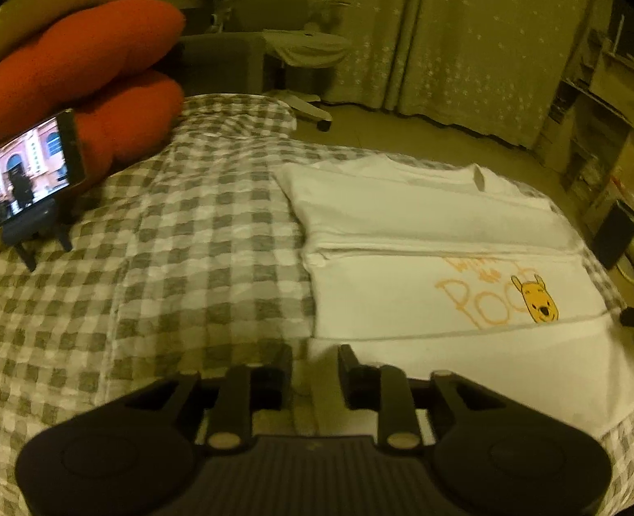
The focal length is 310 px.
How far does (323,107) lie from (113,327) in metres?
1.720

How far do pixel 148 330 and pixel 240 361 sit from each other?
0.069 m

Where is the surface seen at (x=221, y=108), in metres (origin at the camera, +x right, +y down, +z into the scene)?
(-0.174, -0.279, 0.500)

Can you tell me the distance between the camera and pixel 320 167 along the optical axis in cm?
31.9

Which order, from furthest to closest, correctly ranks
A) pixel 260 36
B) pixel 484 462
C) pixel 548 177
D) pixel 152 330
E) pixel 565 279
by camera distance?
pixel 548 177
pixel 260 36
pixel 565 279
pixel 152 330
pixel 484 462

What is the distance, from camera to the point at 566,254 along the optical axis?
273 millimetres

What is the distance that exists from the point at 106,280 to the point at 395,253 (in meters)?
0.243

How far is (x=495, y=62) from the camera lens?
4.466 feet

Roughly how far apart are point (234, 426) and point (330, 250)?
0.587 feet

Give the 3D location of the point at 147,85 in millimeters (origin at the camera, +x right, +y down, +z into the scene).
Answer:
(-235, -248, 331)

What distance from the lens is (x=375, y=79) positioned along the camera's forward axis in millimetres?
1558

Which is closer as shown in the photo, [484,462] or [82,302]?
[484,462]

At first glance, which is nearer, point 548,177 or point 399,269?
point 399,269

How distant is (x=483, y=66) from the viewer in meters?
1.399

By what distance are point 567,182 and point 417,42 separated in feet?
4.616

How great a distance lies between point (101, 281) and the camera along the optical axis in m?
0.212

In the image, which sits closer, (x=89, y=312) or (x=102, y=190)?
(x=89, y=312)

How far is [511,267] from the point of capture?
0.260 m

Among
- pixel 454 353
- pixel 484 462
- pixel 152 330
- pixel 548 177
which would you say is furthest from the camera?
pixel 548 177

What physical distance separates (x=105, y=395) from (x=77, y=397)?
0.034 m

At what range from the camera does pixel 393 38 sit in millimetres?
1359

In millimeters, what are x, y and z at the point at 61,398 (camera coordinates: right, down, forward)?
(-182, 95, 142)

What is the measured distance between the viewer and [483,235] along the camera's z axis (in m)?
0.274
